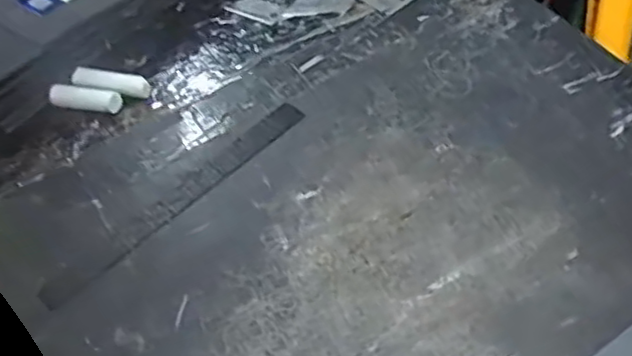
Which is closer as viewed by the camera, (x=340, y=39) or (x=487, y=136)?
(x=487, y=136)

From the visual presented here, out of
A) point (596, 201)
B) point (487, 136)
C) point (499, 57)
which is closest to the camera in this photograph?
point (596, 201)

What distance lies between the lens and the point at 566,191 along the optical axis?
29.1 centimetres

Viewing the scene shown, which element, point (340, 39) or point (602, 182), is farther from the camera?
point (340, 39)

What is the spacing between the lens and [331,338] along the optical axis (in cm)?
25.9

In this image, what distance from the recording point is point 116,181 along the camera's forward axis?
1.041ft

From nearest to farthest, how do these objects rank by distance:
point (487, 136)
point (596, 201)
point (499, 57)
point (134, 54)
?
point (596, 201)
point (487, 136)
point (499, 57)
point (134, 54)

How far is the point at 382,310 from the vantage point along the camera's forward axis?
264mm

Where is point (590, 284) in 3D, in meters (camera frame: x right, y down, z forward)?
(0.107, 0.042, 0.264)

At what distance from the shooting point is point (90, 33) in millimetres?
400

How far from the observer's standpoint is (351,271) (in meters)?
0.277

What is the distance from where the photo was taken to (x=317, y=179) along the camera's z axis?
309 mm

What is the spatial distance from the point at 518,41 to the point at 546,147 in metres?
0.076

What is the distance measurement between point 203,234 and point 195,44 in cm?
16.3

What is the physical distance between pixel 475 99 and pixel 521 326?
0.123 metres

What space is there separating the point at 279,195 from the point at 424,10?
0.148 m

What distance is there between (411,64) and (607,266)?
0.142 m

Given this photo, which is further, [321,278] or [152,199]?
[152,199]

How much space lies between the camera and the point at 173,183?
314 millimetres

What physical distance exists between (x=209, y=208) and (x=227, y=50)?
13.7cm

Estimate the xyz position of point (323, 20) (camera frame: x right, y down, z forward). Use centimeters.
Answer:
(0.5, -9.6, 41.2)

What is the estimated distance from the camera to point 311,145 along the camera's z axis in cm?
32.2

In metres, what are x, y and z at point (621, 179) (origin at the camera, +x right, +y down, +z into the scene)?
(0.132, 0.001, 0.293)
